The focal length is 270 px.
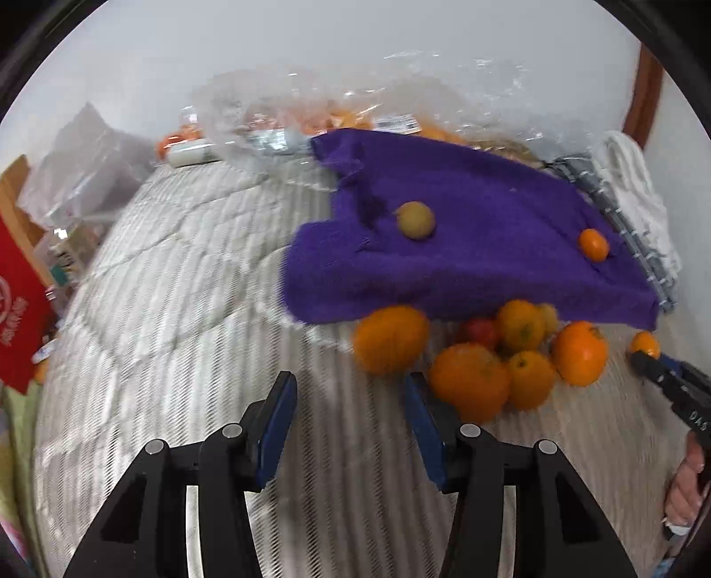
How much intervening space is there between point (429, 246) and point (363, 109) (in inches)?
9.34

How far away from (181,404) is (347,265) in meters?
0.108

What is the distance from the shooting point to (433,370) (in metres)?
0.116

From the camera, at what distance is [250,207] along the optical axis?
0.207 meters

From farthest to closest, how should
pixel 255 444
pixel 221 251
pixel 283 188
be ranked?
pixel 283 188
pixel 221 251
pixel 255 444

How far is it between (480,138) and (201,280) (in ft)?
1.258

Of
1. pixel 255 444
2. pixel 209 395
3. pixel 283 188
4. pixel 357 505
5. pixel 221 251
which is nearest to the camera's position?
pixel 255 444

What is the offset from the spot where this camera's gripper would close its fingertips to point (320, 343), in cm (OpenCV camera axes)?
(-1.6, -1.6, 1.0)

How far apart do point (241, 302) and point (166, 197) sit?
181mm

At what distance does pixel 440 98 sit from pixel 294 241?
346 mm

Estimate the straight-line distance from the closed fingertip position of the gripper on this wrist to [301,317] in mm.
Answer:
41

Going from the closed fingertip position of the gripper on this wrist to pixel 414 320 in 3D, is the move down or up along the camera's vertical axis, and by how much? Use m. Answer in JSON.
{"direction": "up", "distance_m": 0.029}

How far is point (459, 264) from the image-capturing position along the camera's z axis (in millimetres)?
130

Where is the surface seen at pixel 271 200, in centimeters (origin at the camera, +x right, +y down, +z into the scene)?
(-6.9, -9.3, 21.4)

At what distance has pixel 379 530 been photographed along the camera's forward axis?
8.8 centimetres

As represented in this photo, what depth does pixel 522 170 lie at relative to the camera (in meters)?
0.260

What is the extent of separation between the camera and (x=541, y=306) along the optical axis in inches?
5.61

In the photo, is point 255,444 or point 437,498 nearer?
point 255,444

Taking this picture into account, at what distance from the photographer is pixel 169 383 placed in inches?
4.61

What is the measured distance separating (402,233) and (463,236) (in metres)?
0.055

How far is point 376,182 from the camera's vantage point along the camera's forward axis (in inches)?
9.00

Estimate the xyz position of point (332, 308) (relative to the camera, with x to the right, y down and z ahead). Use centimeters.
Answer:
(-1.0, 0.0, 14.0)

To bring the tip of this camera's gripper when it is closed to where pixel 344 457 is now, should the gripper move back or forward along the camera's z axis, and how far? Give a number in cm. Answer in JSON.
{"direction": "back", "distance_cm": 2.3}

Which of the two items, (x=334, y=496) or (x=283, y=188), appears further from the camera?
(x=283, y=188)

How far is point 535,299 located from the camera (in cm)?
14.2

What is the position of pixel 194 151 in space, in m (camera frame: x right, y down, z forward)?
(-0.183, -0.184, 0.242)
